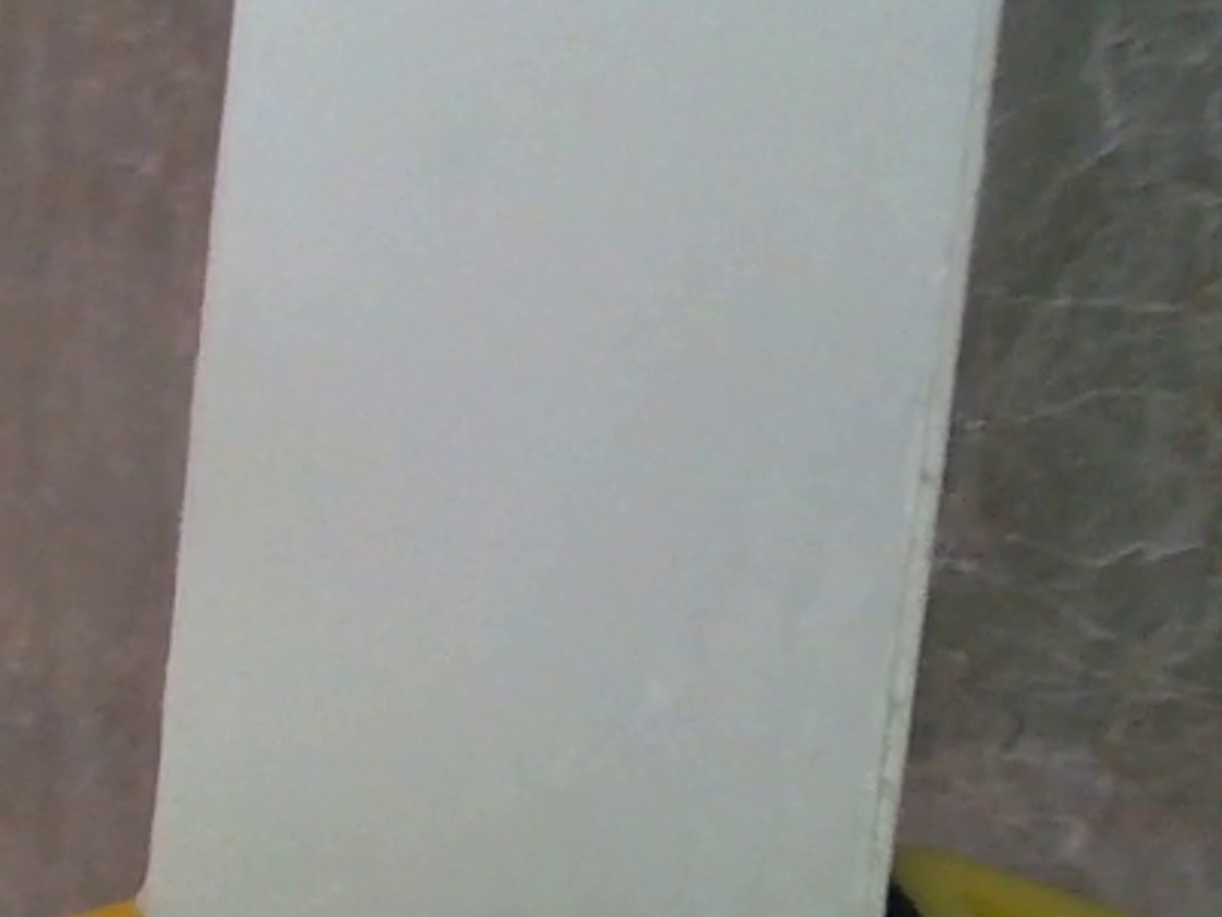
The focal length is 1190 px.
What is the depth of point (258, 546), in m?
0.067
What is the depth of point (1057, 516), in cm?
14.8
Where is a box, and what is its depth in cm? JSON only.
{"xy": [570, 440], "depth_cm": 6.4}
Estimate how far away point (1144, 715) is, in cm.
14.2
